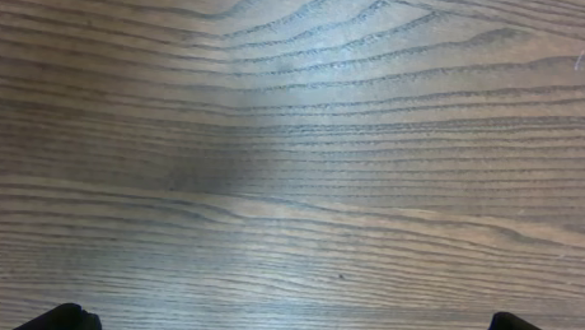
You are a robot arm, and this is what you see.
1. Order the spot at pixel (495, 303) and the spot at pixel (494, 13) by distance to the camera: which is closest?
The spot at pixel (494, 13) is in front.
2. What distance is the spot at pixel (335, 243) from the camera at?
26.4 cm, roughly.
3. Given the spot at pixel (135, 28) and the spot at pixel (188, 247), return the one farther from the camera.
The spot at pixel (188, 247) is further away.
4. What distance separates the spot at pixel (93, 307) from the camera?
24.5 cm, roughly.
